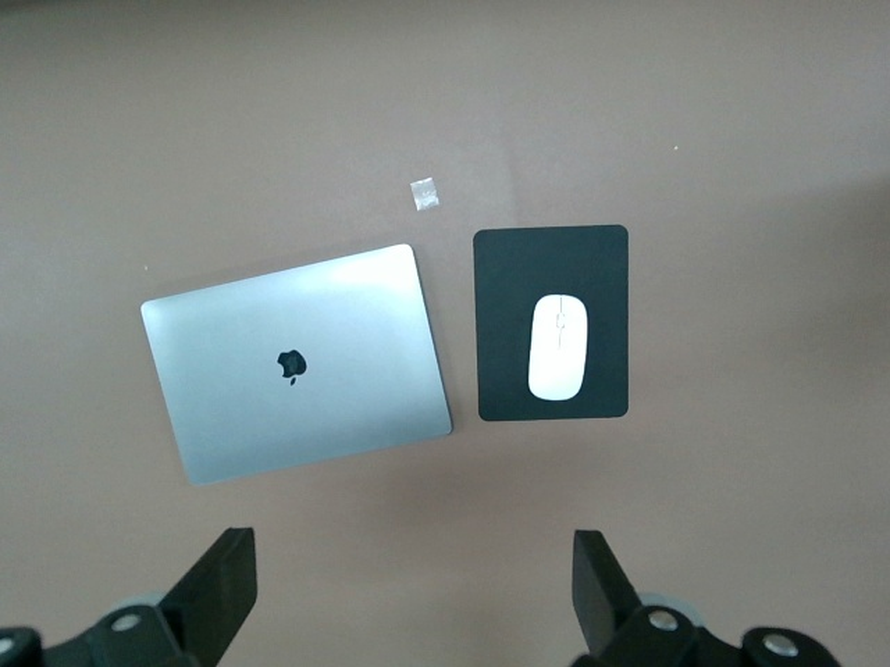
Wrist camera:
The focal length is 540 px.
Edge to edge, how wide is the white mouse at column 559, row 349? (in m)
0.059 m
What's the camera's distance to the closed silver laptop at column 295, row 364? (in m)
0.579 m
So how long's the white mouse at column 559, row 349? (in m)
0.114 m
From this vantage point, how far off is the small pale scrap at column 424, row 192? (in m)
0.565 m
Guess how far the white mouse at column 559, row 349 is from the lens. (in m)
0.577 m
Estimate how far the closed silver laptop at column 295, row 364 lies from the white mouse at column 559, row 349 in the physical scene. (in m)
0.284 m
